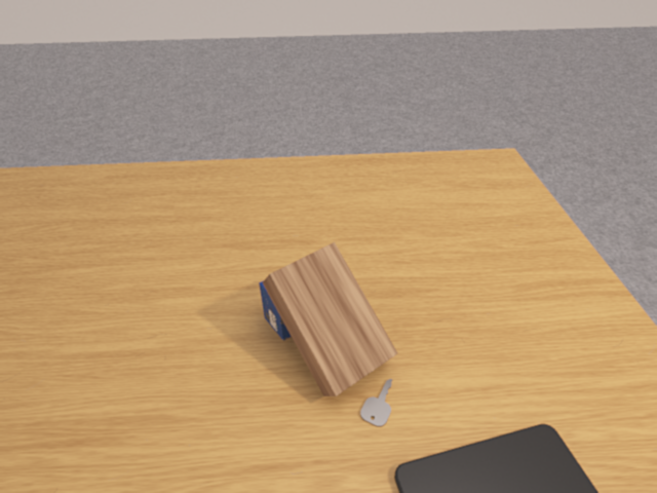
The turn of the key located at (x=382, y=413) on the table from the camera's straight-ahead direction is 29 degrees.
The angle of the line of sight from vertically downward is 49 degrees.
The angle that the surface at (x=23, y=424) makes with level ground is 0 degrees.
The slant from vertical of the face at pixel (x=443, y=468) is 90 degrees.
